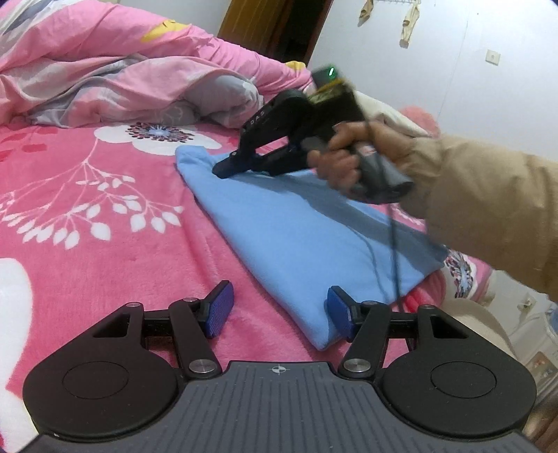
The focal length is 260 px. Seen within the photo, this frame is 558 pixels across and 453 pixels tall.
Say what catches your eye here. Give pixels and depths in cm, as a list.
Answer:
- bed [104, 216]: 17.8 cm

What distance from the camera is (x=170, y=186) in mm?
259

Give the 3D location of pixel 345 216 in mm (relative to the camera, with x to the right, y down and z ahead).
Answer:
(78, -14, 302)

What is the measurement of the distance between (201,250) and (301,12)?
3.156m

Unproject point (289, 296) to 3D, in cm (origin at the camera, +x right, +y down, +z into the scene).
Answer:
(0.7, 4.2, 16.0)

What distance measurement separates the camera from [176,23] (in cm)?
48.1

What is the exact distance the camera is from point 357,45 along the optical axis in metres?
1.598

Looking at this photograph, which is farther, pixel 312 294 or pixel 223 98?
pixel 223 98

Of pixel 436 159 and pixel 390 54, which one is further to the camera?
pixel 390 54

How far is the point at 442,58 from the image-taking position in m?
1.129

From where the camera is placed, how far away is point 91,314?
105mm

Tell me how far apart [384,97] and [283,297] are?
5.855 feet

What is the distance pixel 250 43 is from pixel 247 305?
9.406 feet

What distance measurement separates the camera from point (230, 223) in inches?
8.44

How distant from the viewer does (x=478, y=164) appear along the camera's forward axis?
8.01 inches

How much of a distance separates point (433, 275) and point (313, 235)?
0.511 feet

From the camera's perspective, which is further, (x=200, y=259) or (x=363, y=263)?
(x=363, y=263)

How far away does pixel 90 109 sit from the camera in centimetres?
36.5
